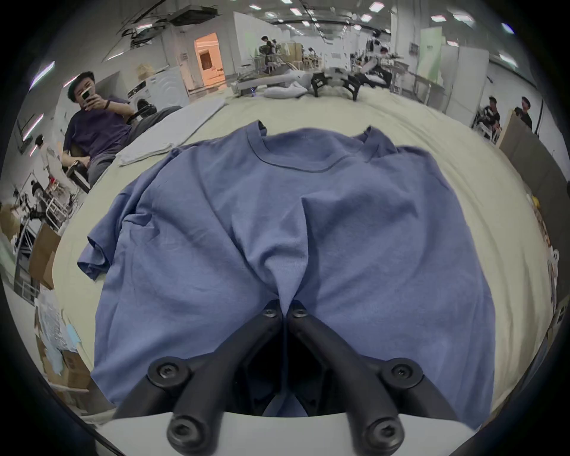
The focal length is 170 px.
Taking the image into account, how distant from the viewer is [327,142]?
0.185 m

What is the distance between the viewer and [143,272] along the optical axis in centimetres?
11.4

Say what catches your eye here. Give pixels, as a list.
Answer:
- blue shirt (308, 222)

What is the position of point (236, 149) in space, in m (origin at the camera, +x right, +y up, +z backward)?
(-0.060, 0.097, -0.187)

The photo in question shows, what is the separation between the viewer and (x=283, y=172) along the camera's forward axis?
17.6cm

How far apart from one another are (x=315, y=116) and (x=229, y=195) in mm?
289

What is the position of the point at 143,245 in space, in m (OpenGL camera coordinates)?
(-0.142, -0.017, -0.129)

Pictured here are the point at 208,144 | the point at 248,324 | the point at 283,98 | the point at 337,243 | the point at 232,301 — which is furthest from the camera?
the point at 283,98

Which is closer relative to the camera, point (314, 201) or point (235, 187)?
point (314, 201)

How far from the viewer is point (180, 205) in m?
0.143

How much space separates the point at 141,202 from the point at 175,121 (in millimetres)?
372

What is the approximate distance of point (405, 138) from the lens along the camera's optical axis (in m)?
0.264

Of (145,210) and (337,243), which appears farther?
(145,210)

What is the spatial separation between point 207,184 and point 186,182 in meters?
0.025

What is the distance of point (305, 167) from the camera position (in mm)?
178

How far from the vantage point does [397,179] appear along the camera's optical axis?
15.7 cm

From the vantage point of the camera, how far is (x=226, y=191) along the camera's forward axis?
163mm

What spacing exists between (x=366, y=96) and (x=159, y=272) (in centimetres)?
78.0
